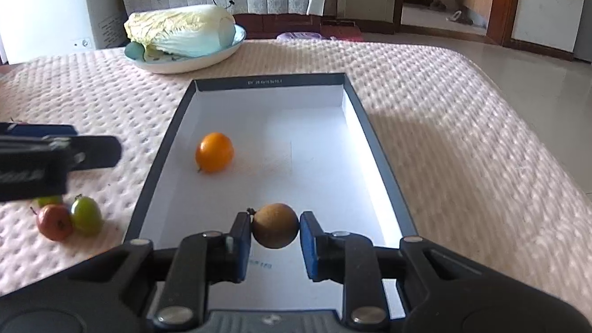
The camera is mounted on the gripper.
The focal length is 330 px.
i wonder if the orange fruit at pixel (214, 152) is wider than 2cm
yes

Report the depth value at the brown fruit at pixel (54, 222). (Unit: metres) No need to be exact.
0.21m or so.

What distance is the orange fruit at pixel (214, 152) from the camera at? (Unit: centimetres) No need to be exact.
The camera is 28cm from the orange fruit at pixel (214, 152).

